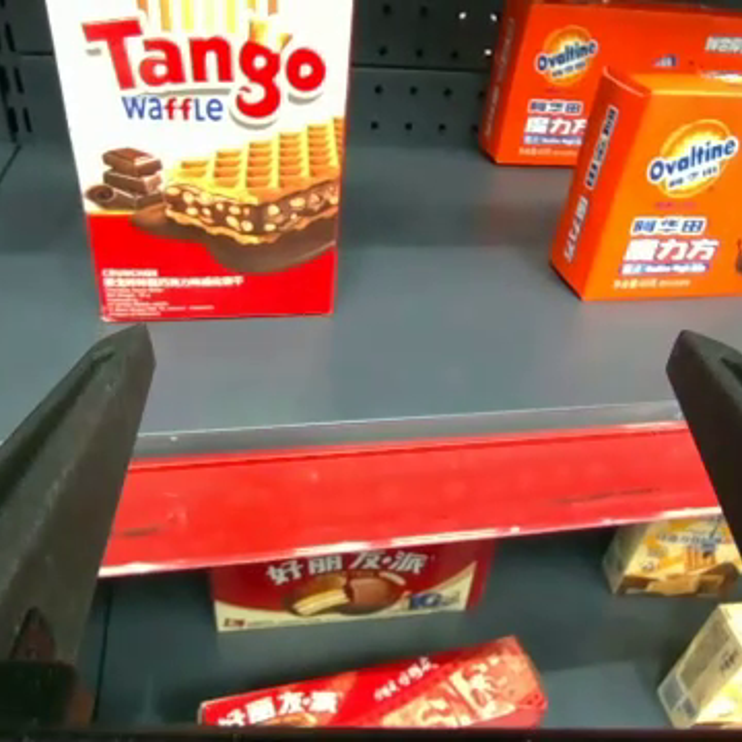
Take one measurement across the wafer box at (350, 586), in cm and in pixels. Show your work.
Real span ≈ 26.6 cm
Edge pixels: (214, 598), (487, 574)
Span in pixels = √((487 - 214)² + (598 - 574)²) = 274 px
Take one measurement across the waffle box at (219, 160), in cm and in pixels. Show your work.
Real span ≈ 10.6 cm
Edge pixels: (75, 160), (343, 160)
Span in pixels = 343 - 75 = 268 px
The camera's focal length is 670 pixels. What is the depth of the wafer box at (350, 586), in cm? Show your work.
Depth = focal length × real span / span in pixels = 670 × 26.6 / 274 = 65.0 cm
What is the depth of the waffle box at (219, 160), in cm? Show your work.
Depth = focal length × real span / span in pixels = 670 × 10.6 / 268 = 26.5 cm
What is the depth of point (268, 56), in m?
0.257
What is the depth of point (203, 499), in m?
0.244
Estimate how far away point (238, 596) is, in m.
0.630
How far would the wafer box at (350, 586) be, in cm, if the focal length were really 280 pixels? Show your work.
Depth = focal length × real span / span in pixels = 280 × 26.6 / 274 = 27.2 cm
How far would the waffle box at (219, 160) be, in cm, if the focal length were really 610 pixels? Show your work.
Depth = focal length × real span / span in pixels = 610 × 10.6 / 268 = 24.1 cm
